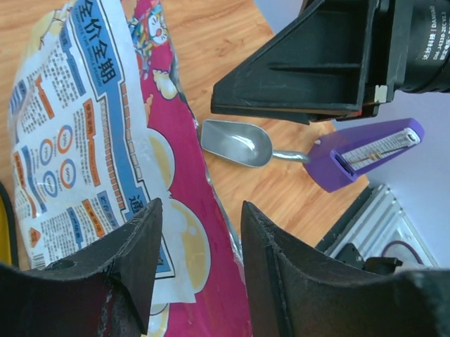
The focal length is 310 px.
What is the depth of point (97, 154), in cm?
21.7
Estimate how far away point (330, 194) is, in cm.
65.2
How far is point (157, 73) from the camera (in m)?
0.18
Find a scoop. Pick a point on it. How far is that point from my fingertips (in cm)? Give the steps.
Where the fingertips would meet: at (200, 207), depth ≈ 14.9 cm
Scoop: at (236, 140), depth ≈ 56.6 cm
Forward = object depth − fingertip depth = 56.6 − 14.9 = 41.7 cm
Right of the fingertips ≈ 6.2 cm
Down from the fingertips ≈ -7.4 cm
Straight-line distance = √(forward² + right² + down²) = √(41.7² + 6.2² + (-7.4)²) = 42.8 cm
